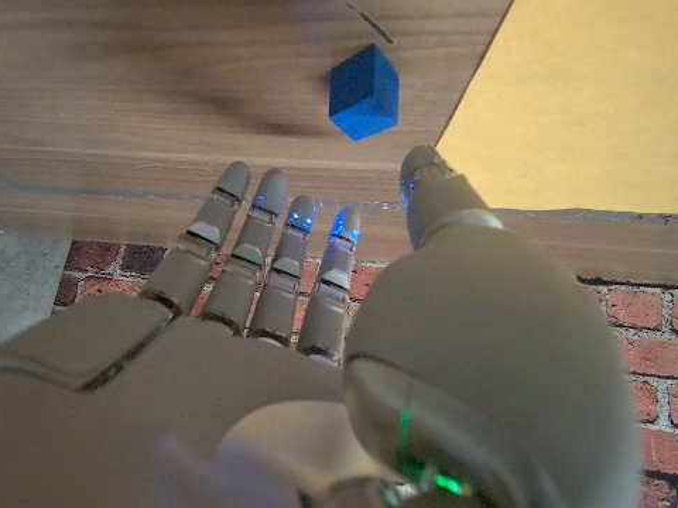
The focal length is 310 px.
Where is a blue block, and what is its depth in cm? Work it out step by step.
Position in the image: (363, 76)
Endpoints: (331, 116), (397, 76)
Size in the image = √((397 - 331)² + (116 - 76)²) = 77 px
True size ≈ 3.5 cm
Depth = focal length · true size / size in the image = 310 · 3.5 / 77 = 14.1 cm
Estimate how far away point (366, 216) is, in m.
0.343
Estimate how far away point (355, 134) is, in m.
0.157
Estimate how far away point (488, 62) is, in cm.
14.1
